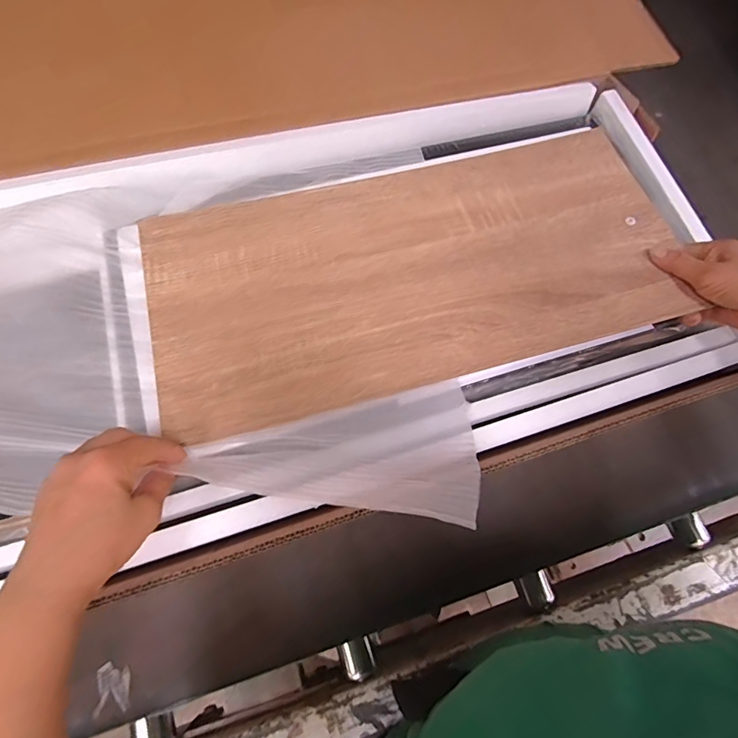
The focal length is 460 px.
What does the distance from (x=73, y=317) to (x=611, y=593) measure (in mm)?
613

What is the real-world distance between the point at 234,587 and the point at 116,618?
0.110 metres

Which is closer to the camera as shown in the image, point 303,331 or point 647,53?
point 303,331

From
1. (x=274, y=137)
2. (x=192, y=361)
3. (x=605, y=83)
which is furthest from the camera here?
(x=605, y=83)

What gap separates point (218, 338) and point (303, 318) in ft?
0.267

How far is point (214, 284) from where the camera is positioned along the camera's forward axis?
1.507 feet

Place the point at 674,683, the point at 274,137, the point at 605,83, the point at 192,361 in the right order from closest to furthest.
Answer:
the point at 674,683, the point at 192,361, the point at 274,137, the point at 605,83

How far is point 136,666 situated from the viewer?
0.448 metres

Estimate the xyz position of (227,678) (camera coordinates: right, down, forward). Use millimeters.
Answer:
(-134, 292, 448)

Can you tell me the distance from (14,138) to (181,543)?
1.861 ft

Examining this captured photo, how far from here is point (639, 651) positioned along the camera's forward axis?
0.263 meters

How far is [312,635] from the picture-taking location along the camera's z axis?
1.542ft

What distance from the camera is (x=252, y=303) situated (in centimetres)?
45.3

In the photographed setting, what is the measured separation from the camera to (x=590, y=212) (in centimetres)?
49.4

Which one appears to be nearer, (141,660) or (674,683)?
(674,683)

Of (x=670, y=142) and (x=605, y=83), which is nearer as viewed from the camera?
(x=605, y=83)

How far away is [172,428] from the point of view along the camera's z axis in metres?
0.405

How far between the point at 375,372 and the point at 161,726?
0.390 metres

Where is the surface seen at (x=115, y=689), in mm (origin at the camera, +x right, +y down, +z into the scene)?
(-233, 295, 440)

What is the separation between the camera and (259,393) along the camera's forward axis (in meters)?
0.422

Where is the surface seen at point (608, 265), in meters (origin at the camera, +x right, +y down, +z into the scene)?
(0.244, -0.105, 0.464)

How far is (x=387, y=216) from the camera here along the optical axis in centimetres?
49.5

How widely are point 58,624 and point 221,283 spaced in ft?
0.986
